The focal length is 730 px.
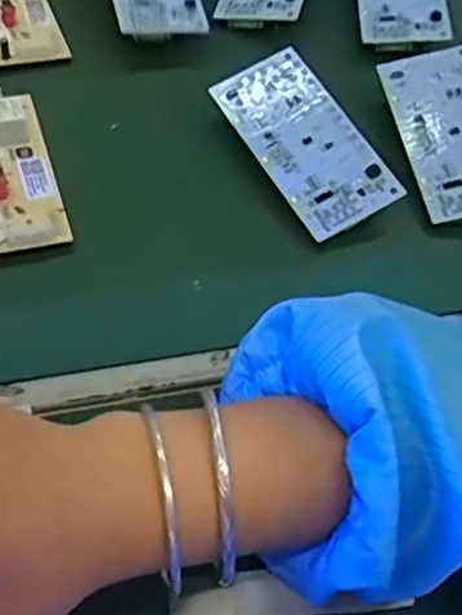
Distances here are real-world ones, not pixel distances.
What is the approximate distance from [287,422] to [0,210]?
20.2 cm

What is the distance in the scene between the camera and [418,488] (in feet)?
0.796

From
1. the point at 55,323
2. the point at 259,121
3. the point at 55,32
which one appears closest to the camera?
the point at 55,323

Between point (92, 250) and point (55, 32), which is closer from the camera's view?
point (92, 250)

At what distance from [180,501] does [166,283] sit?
0.631 ft

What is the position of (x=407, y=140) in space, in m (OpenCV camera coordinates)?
(0.099, -0.093, 0.427)

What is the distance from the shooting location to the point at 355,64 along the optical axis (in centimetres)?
46.5

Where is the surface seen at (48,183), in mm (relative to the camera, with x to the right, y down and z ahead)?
(-96, -65, 386)

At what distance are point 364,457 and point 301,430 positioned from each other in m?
0.030

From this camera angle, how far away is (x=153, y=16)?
0.451m

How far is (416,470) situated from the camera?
24.1 centimetres

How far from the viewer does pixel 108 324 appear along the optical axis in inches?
14.74

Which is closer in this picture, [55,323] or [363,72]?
[55,323]

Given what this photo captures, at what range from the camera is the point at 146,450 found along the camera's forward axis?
212 millimetres

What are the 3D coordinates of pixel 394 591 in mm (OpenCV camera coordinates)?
(58, 100, 254)

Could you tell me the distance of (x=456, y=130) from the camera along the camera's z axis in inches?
16.65

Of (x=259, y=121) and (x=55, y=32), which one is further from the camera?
(x=55, y=32)

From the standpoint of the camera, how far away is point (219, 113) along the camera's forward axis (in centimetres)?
42.0

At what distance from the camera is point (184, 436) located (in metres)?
0.219

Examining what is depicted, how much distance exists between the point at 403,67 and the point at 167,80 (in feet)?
0.456

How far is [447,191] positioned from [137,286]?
175 millimetres

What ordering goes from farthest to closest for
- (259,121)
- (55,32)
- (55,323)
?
(55,32) → (259,121) → (55,323)

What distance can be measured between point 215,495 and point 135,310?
181 mm
